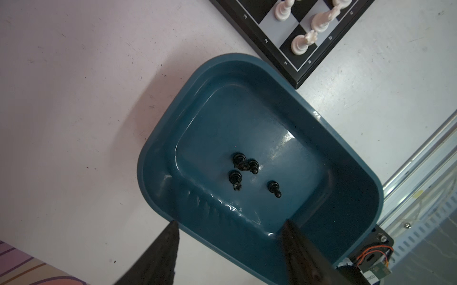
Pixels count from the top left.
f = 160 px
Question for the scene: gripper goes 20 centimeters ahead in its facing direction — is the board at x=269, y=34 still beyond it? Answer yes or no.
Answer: No
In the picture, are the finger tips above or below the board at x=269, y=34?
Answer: Below
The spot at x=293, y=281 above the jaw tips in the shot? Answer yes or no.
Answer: No
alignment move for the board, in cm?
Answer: 4.6 centimeters right, 10.7 centimeters up
